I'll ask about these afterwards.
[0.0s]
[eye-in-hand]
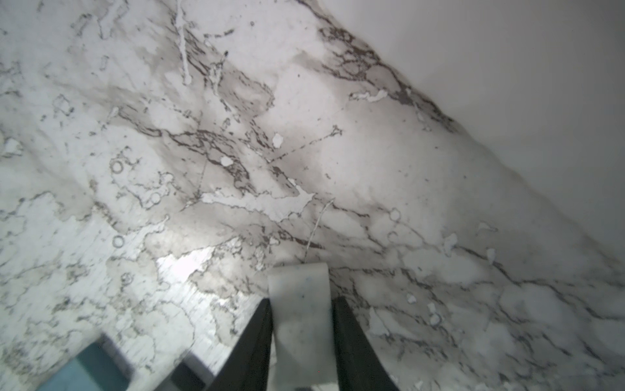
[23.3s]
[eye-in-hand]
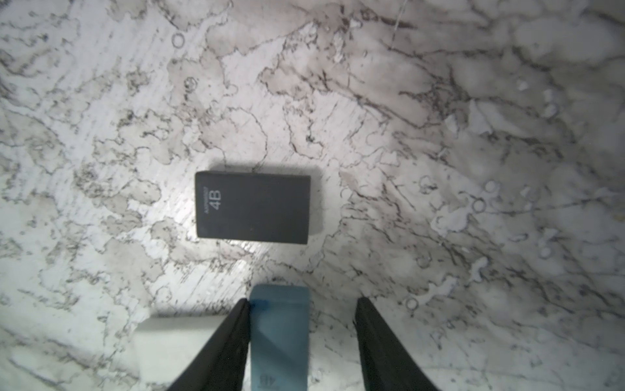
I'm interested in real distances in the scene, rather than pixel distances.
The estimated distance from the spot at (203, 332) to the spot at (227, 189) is 6.2 centimeters.
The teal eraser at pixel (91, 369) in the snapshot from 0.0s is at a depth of 9.3 centimeters.
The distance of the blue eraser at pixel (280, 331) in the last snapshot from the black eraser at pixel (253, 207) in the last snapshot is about 4.8 centimeters.
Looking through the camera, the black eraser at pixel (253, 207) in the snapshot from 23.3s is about 8.9 centimeters away.
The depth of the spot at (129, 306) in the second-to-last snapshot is 10.0 centimeters.
